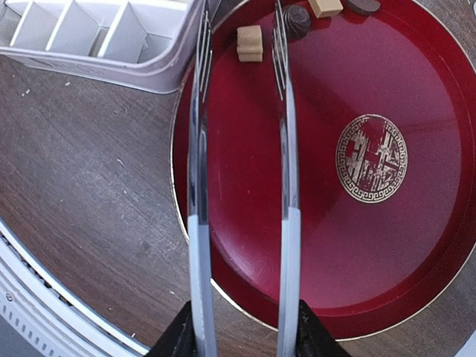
> To bring the gold emblem and the gripper together by moving only the gripper, which way should it go in the camera view: left or right?
right
> To tow the gold emblem toward the nearer side edge of the picture, do you pull it right?
yes
> Would a gripper nudging the red plate at (385, 245) straight to the image's vertical midline push it left or right?
left
